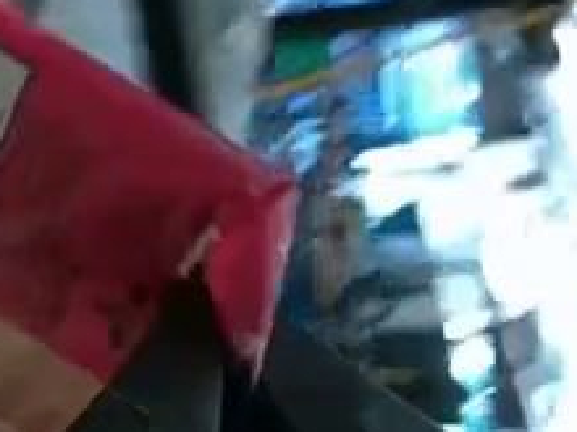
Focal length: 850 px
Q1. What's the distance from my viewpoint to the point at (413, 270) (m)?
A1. It's about 4.505 metres away.

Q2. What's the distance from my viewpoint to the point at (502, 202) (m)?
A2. It's about 4.457 metres away.

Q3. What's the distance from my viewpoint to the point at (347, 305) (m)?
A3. It's about 4.531 metres away.

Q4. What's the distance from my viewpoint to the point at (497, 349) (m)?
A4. It's about 4.418 metres away.

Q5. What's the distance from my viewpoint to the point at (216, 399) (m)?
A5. It's about 0.075 metres away.

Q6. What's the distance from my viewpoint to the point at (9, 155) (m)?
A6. It's about 0.106 metres away.

